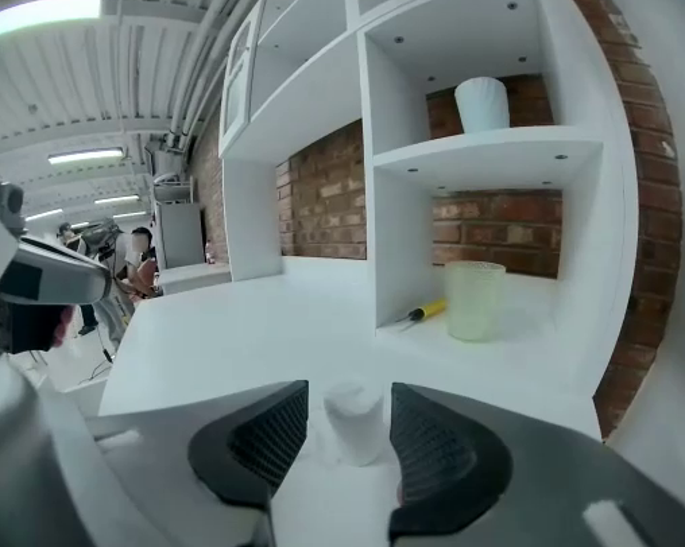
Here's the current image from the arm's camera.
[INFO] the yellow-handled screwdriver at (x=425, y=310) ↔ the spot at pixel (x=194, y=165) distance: 381.0 cm
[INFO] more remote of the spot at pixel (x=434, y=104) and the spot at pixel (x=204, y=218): The spot at pixel (x=204, y=218)
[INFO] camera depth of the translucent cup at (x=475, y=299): 21.1 cm
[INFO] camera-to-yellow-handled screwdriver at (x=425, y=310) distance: 30.8 cm
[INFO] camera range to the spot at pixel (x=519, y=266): 37.1 cm
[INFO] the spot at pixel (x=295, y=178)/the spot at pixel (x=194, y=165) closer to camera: The spot at pixel (x=295, y=178)
